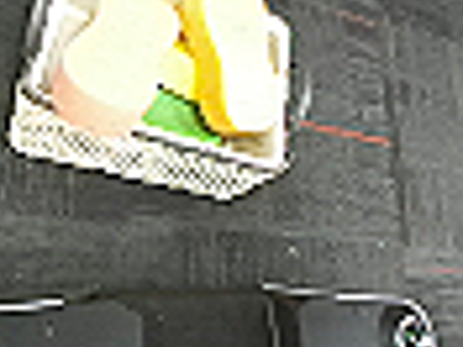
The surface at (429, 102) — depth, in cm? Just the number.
124
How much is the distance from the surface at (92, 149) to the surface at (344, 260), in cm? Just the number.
56
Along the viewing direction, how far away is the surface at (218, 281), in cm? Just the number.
83
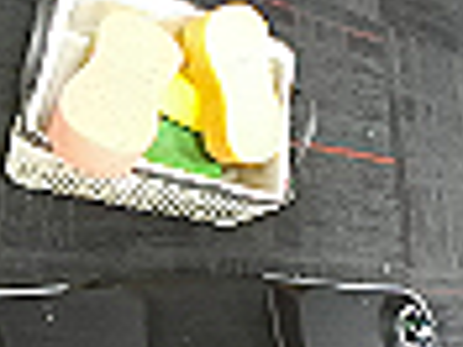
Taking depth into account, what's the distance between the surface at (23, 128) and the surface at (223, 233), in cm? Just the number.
40
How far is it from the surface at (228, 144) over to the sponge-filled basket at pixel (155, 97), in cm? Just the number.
14
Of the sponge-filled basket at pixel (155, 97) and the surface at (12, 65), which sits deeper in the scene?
surface at (12, 65)
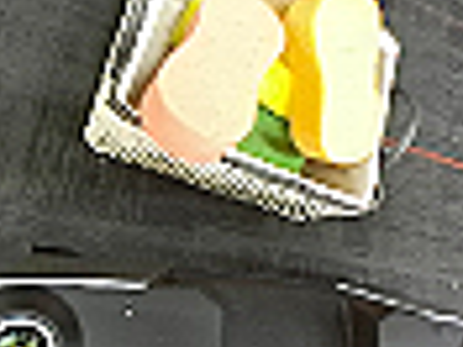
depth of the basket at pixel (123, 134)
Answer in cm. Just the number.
59
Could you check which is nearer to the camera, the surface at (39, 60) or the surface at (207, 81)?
surface at (207, 81)
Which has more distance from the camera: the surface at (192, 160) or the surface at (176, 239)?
surface at (176, 239)
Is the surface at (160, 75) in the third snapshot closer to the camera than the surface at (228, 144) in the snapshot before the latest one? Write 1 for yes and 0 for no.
1
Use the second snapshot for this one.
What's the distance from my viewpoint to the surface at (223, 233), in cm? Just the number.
85
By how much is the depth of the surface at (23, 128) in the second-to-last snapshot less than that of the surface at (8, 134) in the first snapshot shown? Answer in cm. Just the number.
16
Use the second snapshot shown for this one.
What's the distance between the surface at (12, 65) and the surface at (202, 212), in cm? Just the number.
37
